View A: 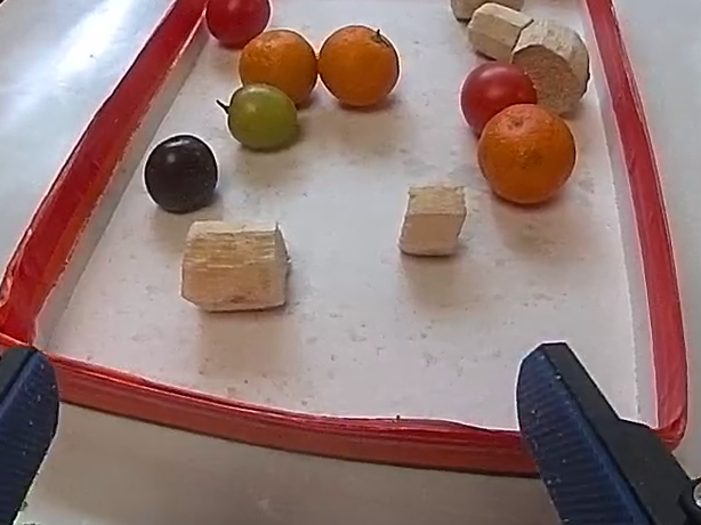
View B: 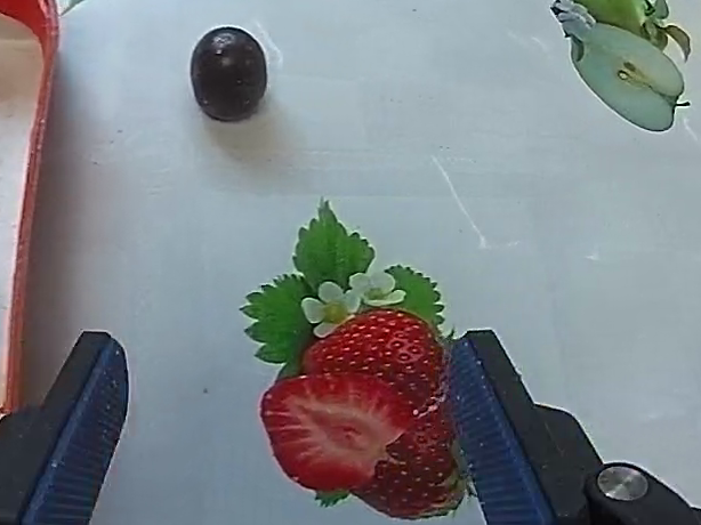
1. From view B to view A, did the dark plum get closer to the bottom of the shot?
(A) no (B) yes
B
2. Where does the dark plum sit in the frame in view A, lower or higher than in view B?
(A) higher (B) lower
B
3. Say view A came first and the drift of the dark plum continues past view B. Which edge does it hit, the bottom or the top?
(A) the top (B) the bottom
A
